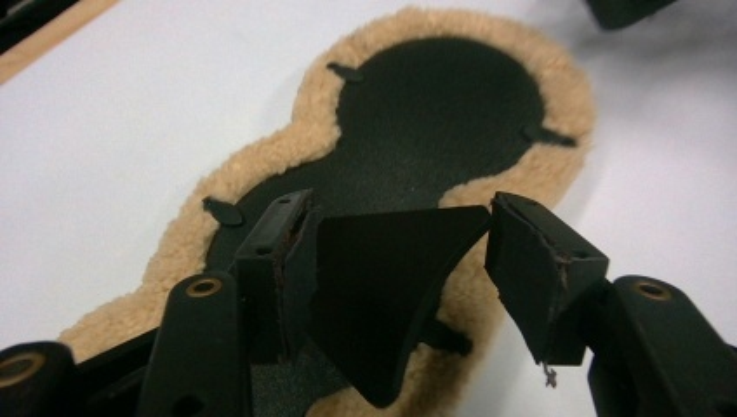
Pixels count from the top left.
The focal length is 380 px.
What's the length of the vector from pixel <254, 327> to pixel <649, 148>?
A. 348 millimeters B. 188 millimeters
B
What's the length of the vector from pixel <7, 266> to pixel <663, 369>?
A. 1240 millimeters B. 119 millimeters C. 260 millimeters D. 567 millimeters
C
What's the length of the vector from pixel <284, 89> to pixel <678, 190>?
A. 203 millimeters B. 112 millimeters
A
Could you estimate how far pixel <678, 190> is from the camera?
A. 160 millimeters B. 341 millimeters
A
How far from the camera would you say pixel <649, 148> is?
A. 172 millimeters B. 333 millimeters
A
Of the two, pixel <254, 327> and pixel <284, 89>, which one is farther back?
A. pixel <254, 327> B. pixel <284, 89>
B
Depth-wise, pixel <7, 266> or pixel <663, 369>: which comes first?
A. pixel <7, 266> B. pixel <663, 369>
B
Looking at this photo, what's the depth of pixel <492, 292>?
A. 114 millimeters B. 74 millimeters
A
